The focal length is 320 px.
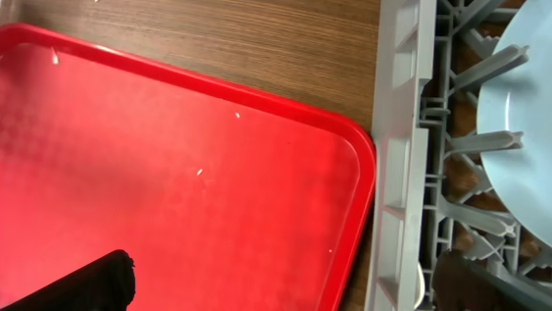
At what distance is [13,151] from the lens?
325 millimetres

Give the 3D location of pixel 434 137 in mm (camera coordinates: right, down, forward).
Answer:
(137, -15, 269)

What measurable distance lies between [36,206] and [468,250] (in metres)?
0.40

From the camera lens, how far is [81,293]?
73 millimetres

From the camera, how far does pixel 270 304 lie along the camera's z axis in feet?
0.95

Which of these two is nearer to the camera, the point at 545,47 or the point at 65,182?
the point at 545,47

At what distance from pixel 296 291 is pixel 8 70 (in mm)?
364

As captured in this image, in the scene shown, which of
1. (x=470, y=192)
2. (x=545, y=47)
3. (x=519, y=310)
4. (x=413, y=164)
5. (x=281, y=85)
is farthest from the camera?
(x=281, y=85)

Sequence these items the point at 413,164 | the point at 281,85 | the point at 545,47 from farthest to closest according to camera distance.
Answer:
the point at 281,85 > the point at 545,47 > the point at 413,164

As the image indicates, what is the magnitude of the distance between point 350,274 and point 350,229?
0.04 metres

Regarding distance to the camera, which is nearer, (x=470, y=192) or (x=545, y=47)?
(x=545, y=47)

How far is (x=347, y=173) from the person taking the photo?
0.29 metres

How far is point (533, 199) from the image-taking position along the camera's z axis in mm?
199

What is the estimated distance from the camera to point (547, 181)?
19.7cm

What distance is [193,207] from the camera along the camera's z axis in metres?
0.30

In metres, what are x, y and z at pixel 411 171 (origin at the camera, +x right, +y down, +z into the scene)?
(0.079, 0.009, 0.183)

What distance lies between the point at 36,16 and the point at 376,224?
1.281ft

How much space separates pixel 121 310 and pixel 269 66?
0.25 metres

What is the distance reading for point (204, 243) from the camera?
30.0cm

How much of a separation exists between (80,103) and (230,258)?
21.3 cm

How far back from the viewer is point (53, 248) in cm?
31.7

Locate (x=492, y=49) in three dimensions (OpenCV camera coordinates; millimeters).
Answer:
(177, -86, 251)

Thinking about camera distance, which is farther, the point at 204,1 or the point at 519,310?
the point at 204,1
